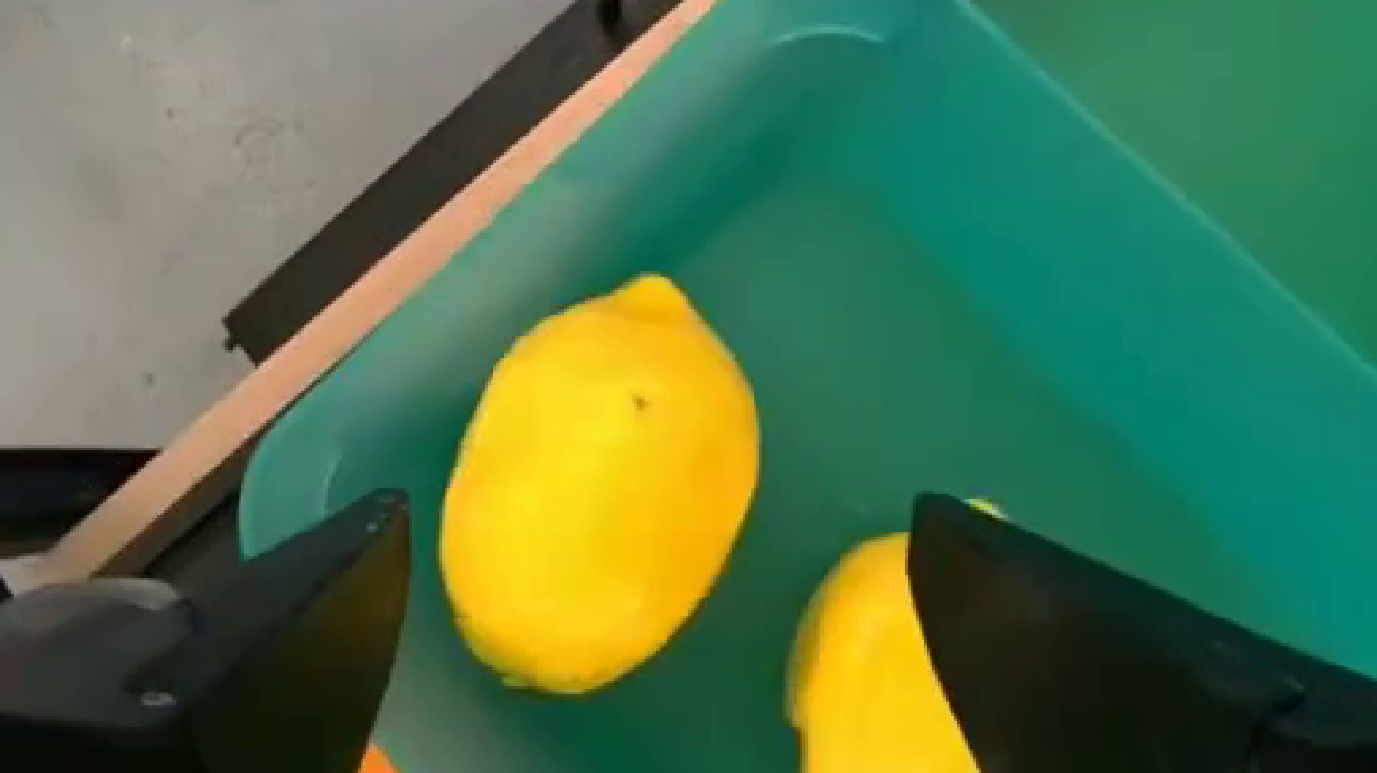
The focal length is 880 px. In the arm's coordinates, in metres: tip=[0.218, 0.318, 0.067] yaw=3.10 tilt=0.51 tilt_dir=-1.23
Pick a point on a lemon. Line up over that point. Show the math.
Lemon: pixel (600, 489)
Where the gripper would land: (692, 523)
Error right in the picture: about -0.012 m
Error up in the picture: about 0.004 m
Picture right, in the arm's axes = (cos(yaw), sin(yaw)) = (cos(3.10), sin(3.10)) = (-0.999, 0.042)
Picture up, in the arm's axes = (-sin(yaw), cos(yaw)) = (-0.042, -0.999)
Move = error right * picture right + error up * picture up = -0.012 * (-0.999, 0.042) + 0.004 * (-0.042, -0.999) = (0.012, -0.005) m
New position = tip + move = (0.218, 0.318) + (0.012, -0.005) = (0.230, 0.313) m
Length of the move = sqrt(0.012^2 + (-0.005)^2) = 0.013 m
Already lined up (within 0.02 m)? 0.013 < 0.02, so yes
